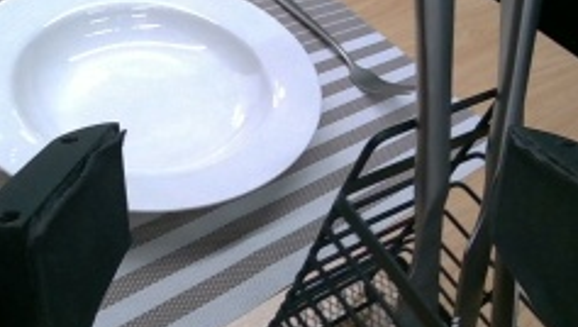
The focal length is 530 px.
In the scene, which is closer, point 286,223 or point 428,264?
point 428,264

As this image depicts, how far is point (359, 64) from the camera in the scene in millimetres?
421

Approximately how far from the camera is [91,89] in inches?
12.97

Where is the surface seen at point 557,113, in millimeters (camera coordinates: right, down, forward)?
(221, -41, 441)

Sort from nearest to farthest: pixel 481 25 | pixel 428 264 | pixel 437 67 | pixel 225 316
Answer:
pixel 437 67 → pixel 428 264 → pixel 225 316 → pixel 481 25

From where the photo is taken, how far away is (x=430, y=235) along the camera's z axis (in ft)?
0.520

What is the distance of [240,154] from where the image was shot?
0.968 feet

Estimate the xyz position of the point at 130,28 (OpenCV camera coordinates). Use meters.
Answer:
(-0.109, -0.093, 0.362)

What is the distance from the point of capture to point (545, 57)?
49.7cm

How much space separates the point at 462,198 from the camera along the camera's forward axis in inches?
13.71

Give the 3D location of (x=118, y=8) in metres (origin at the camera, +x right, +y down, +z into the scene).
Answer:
(-0.117, -0.106, 0.358)

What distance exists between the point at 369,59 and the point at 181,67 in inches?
6.12

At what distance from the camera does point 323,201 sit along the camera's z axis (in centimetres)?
32.0

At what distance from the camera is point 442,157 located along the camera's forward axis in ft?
0.496

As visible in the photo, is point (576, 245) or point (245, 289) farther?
point (245, 289)

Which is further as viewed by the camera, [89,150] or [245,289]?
[245,289]

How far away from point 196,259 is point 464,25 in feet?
1.178

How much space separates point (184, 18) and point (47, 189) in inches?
12.33

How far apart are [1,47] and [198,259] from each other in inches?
6.69

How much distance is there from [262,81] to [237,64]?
0.088ft

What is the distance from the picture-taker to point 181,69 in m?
0.360

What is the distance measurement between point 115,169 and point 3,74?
238 mm

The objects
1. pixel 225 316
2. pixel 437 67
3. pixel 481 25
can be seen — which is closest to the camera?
pixel 437 67
